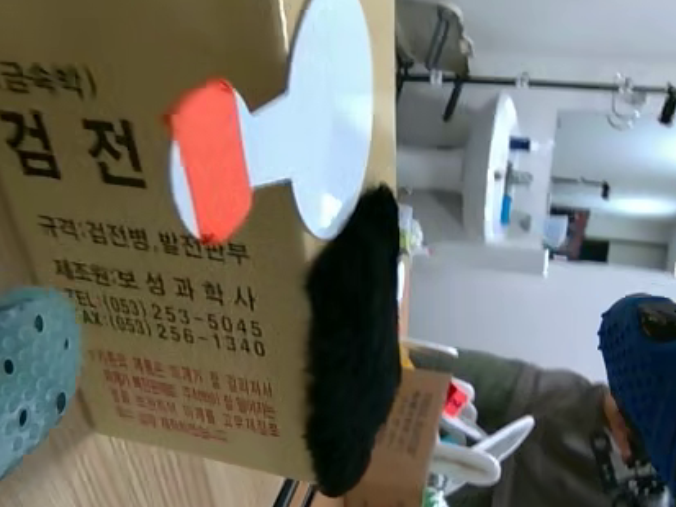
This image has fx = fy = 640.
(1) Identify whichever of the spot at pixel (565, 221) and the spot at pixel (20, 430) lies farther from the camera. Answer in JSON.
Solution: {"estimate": "spot at pixel (565, 221)"}
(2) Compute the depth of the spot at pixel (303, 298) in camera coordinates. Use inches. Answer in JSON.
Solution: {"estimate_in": 7.3}
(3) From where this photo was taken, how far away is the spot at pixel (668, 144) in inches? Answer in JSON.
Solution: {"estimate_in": 97.6}
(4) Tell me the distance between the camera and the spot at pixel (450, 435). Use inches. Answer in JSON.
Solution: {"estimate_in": 29.1}
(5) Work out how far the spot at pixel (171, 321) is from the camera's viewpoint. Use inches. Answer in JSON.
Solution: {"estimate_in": 8.4}
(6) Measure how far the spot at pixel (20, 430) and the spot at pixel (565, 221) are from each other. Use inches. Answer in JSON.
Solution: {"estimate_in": 104.8}
